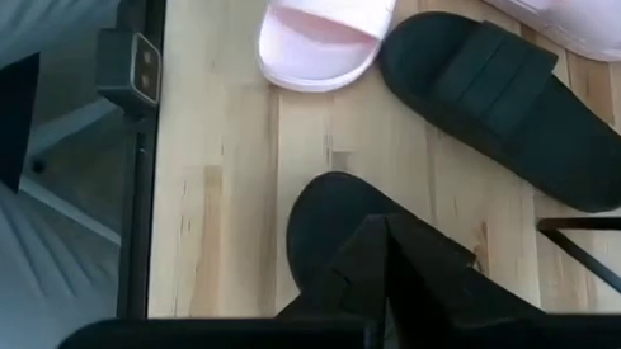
3D dist pixel x=264, y=225 to pixel x=239, y=142:
0.069 m
3D dist pixel x=450, y=92 to pixel x=460, y=208:
0.099 m
3D dist pixel x=302, y=135 to pixel x=127, y=98:
0.130 m
depth of pixel x=264, y=225:
0.332 m
sensor-to-pixel x=302, y=135 distance:
0.341 m
pixel x=580, y=309 depth (from camera):
0.330 m
